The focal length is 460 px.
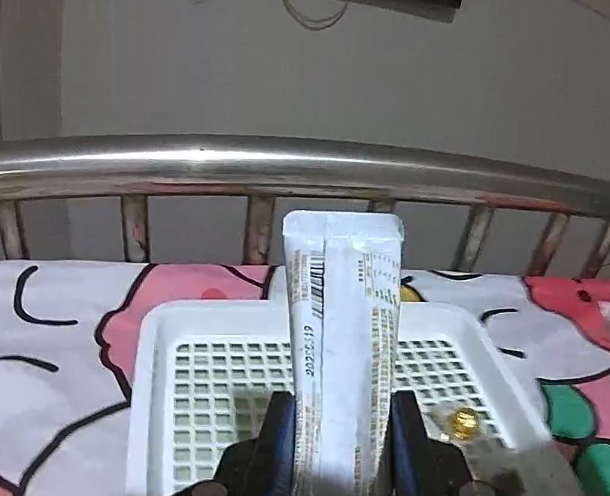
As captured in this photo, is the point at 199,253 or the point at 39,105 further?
the point at 199,253

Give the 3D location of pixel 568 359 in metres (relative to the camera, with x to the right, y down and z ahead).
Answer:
(0.298, 0.123, 0.454)

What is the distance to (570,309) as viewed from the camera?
0.535 m

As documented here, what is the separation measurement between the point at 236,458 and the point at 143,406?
0.788 feet

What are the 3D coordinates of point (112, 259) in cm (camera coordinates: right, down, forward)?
(-73.2, 3.3, 165.5)

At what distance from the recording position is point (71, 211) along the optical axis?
153.3 cm

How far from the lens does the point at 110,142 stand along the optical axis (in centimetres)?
42.2

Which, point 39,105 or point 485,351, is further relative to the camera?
point 39,105

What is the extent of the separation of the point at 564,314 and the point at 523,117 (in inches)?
54.26

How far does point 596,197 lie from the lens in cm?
58.1

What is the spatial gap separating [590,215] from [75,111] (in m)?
1.464

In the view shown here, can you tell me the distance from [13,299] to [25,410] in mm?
153

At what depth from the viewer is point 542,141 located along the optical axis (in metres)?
1.711

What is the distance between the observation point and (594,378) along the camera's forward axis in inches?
17.03

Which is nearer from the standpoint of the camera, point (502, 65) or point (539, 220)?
point (502, 65)

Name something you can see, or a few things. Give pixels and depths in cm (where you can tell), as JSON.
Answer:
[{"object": "gold sweet", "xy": [461, 421], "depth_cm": 33.5}, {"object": "long white snack bar packet", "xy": [343, 339]}, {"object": "white slotted tray", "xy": [152, 369], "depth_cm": 33.1}, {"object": "steel rail", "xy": [227, 165], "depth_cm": 44.9}]

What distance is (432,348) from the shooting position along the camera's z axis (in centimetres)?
43.4

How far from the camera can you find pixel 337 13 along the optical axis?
4.447 ft
